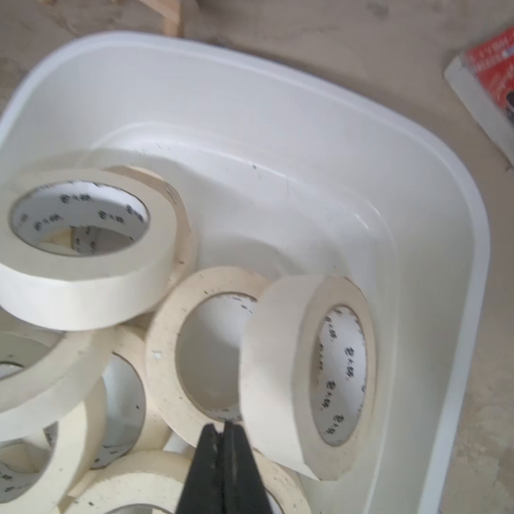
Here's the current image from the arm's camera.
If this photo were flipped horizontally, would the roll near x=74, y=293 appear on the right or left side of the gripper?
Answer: right
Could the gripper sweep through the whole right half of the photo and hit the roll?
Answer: no
